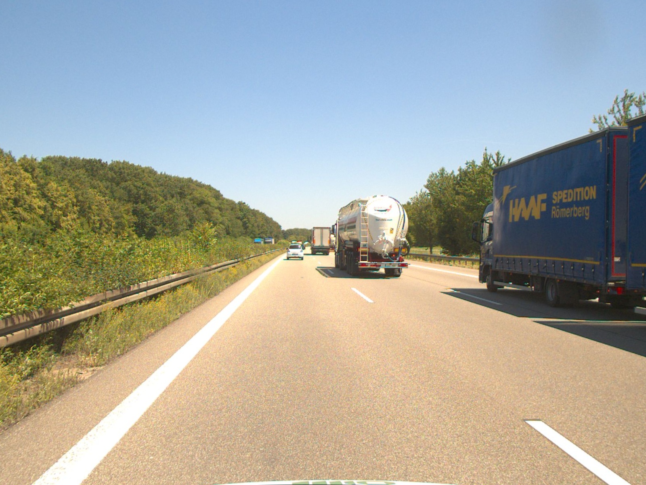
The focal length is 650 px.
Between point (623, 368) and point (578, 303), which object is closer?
point (623, 368)

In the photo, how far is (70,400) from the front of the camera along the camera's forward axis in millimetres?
6266

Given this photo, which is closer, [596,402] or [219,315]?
[596,402]

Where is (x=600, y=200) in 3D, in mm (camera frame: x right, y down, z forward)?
(6127, -885, 14541)

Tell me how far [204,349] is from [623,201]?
29.9 ft

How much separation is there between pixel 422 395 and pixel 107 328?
16.2 ft

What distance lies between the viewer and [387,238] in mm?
29504

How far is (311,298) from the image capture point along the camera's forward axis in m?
18.4

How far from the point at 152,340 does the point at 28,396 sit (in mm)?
4076

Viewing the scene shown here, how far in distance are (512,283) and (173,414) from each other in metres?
16.4

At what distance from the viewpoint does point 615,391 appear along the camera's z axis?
23.2 ft

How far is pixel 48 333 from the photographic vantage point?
8.20 meters

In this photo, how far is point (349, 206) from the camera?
3708cm

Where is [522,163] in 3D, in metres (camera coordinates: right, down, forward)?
(5.87, -2.23, 19.33)

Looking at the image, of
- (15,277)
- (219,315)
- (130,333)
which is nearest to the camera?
(15,277)

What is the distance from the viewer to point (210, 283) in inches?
758

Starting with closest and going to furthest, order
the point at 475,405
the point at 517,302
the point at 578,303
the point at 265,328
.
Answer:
the point at 475,405, the point at 265,328, the point at 578,303, the point at 517,302

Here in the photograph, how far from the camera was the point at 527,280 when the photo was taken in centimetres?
2048

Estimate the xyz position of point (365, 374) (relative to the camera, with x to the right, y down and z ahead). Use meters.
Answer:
(0.51, 1.51, 7.85)

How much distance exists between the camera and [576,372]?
805cm

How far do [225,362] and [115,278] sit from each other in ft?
12.2

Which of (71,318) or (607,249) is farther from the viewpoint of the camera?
(607,249)

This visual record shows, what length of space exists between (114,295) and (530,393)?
6820 millimetres
